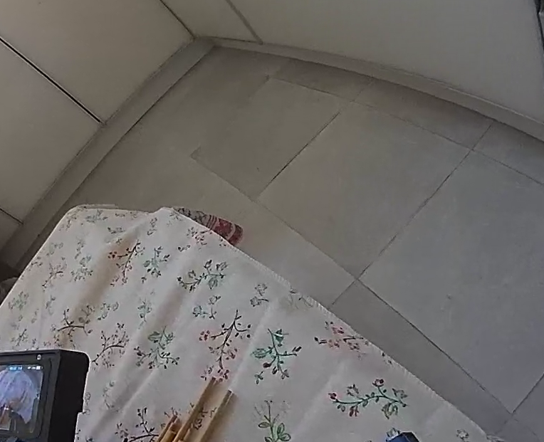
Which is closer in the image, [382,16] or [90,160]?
[382,16]

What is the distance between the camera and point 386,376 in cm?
28.1

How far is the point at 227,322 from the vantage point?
361mm

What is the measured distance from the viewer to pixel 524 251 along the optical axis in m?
0.53

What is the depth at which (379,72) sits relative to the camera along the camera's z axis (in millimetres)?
834

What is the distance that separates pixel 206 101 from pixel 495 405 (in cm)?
103.8

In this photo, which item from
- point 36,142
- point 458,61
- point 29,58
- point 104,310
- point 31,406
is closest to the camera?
point 31,406

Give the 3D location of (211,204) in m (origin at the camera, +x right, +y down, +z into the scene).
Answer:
(-0.127, -0.036, 0.923)

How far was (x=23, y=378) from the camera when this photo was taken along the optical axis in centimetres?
22.4

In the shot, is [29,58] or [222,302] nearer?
[222,302]

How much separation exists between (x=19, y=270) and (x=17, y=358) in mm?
1177

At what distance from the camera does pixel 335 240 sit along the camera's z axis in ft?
2.32

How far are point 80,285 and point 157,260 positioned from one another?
0.12m

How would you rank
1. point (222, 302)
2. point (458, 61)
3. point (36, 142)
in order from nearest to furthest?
1. point (222, 302)
2. point (458, 61)
3. point (36, 142)

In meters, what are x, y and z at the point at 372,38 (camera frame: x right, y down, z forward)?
(0.179, -0.324, 0.708)

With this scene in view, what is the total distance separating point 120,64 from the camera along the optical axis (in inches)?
48.66

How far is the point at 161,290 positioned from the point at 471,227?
1.449 ft

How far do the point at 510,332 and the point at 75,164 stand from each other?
1254 millimetres

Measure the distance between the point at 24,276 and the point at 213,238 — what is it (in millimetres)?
365

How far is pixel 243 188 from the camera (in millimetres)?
896

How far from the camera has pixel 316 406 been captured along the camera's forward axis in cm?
28.0

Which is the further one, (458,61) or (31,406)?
(458,61)

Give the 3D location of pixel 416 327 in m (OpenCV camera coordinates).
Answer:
(0.197, 0.133, 0.555)
